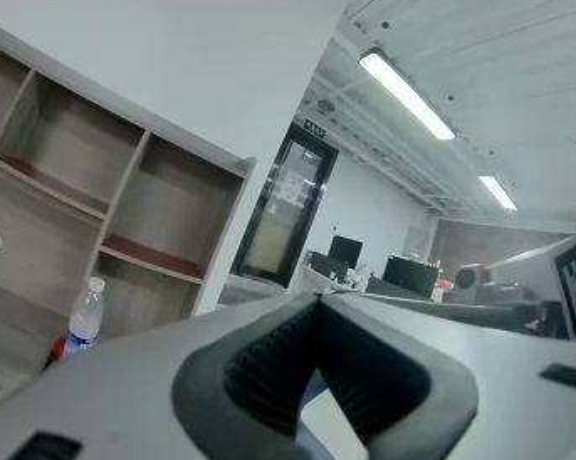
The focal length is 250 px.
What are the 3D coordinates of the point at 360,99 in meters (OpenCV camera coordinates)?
(0.821, -1.480, 2.561)

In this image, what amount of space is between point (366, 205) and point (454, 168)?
1573mm

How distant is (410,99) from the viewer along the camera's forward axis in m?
1.652

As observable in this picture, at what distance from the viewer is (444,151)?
2904mm

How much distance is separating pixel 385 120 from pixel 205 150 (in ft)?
9.339

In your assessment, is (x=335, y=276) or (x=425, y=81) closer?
(x=425, y=81)

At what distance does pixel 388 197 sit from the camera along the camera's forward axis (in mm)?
4420

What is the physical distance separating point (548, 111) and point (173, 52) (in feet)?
9.468

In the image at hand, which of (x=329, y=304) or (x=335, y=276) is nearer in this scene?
(x=329, y=304)

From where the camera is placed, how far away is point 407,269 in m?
2.433

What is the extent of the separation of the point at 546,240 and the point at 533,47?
3.730 meters

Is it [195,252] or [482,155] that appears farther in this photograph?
[482,155]

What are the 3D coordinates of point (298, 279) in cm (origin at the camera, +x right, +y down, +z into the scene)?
(15.2, 78.3, 403.7)

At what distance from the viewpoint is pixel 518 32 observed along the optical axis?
0.971 metres

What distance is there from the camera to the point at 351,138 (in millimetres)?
3615

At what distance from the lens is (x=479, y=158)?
9.051 ft

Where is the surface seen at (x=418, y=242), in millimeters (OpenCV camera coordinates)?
(2709, 341, 4932)

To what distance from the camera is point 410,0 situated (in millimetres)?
1180

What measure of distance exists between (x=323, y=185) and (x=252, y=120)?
10.682 ft

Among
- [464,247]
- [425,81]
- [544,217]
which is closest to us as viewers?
[425,81]

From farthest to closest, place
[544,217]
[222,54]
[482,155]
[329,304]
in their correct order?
[544,217]
[482,155]
[222,54]
[329,304]

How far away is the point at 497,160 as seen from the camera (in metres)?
2.583

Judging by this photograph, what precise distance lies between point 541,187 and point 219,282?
14.146ft
